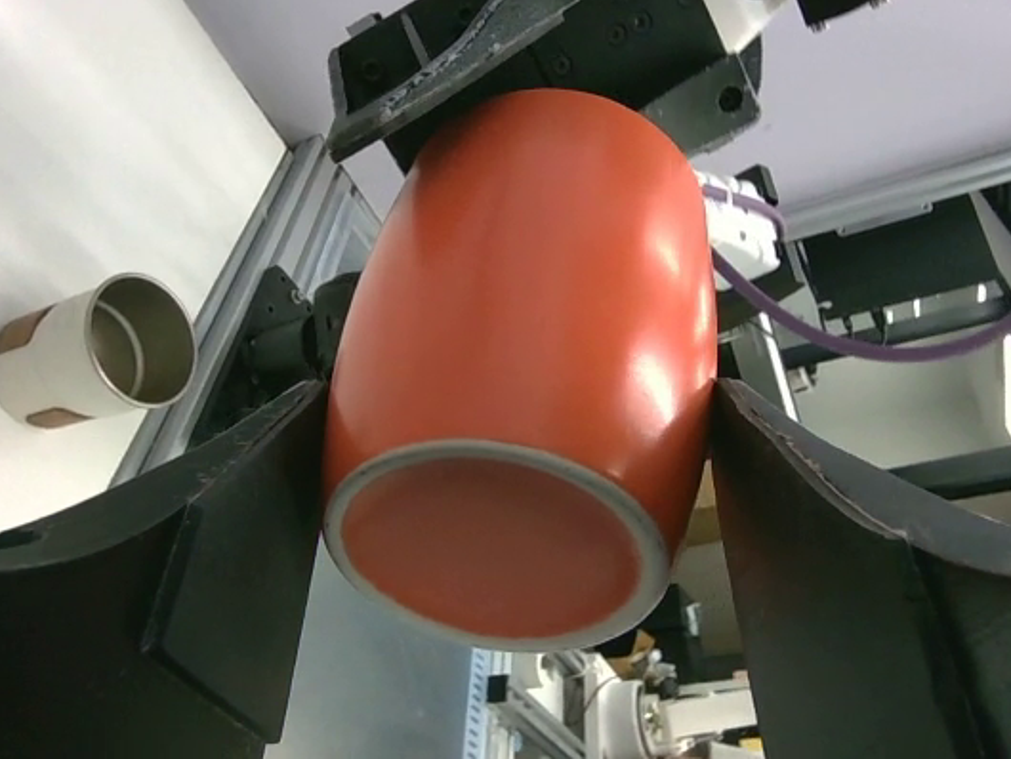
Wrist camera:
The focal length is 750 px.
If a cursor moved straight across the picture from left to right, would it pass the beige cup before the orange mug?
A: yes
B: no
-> A
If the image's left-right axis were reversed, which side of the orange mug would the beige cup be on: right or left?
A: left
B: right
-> B
